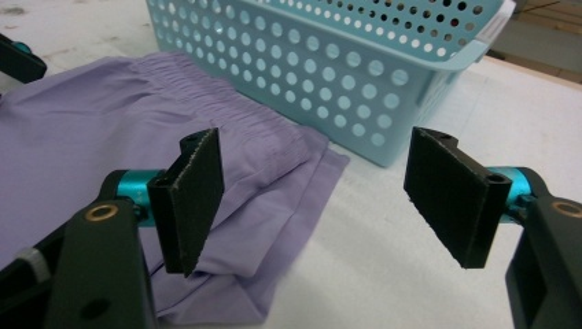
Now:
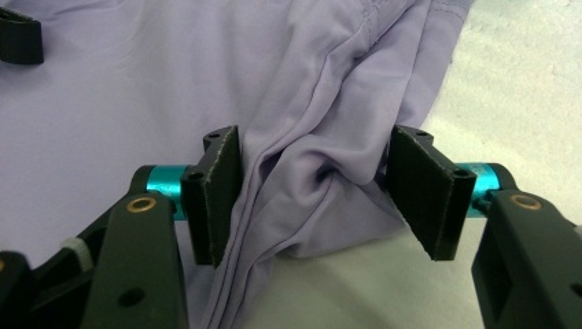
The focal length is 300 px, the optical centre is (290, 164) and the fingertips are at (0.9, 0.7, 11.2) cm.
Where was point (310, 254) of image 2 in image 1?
[186, 323]
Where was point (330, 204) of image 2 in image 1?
[206, 291]
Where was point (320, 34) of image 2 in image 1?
[234, 167]
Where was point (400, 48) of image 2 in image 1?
[290, 192]
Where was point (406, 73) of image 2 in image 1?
[291, 209]
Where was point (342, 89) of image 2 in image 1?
[244, 208]
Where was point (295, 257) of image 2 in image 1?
[173, 323]
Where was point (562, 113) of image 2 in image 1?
[385, 246]
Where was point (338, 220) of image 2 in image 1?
[212, 303]
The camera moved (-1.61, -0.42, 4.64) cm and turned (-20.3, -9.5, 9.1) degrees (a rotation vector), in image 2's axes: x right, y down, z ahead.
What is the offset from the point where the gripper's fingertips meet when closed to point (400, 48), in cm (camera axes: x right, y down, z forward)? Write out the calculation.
In image 1: (290, 192)
Lens distortion: small
Without the rotation = (290, 192) rotated by (20.3, 9.5, -9.1) degrees = (337, 79)
Disparity in x = 337 - 400 = -63 px
Pixels from centre = 337 - 290 = 47 px
Depth = (focal length * move right - pixels from centre * move ahead) / disparity = (300 * (-1.61) - 47 * 4.64) / (-63) = (-483 - 218.08) / (-63) = -701.08 / (-63) = 11.1 cm
Right of the camera = (x - centre x) * depth / focal length = (400 - 290) * 11.1 / 300 = 4.1 cm
Down from the camera = (y - centre y) * depth / focal length = (48 - 164) * 11.1 / 300 = -4.3 cm
From the fingertips = (right, down, depth) - fingertips = (4.1, -4.3, 11.1) - (0.9, 0.7, 11.2) = (3.2, -5.0, -0.1) cm
Would closing now pinch that exact spot? no
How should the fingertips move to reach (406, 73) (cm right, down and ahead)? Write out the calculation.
In image 1: (291, 209)
Lens distortion: small
Without the rotation = (291, 209) rotated by (20.3, 9.5, -9.1) degrees = (341, 97)
Disparity in x = 341 - 406 = -65 px
Pixels from centre = 341 - 290 = 51 px
Depth = (focal length * move right - pixels from centre * move ahead) / disparity = (300 * (-1.61) - 51 * 4.64) / (-65) = (-483 - 236.64) / (-65) = -719.64 / (-65) = 11.1 cm
Right of the camera = (x - centre x) * depth / focal length = (406 - 290) * 11.1 / 300 = 4.3 cm
Down from the camera = (y - centre y) * depth / focal length = (73 - 164) * 11.1 / 300 = -3.4 cm
From the fingertips = (right, down, depth) - fingertips = (4.3, -3.4, 11.1) - (0.9, 0.7, 11.2) = (3.4, -4.1, -0.1) cm
Would closing now pinch that exact spot? no
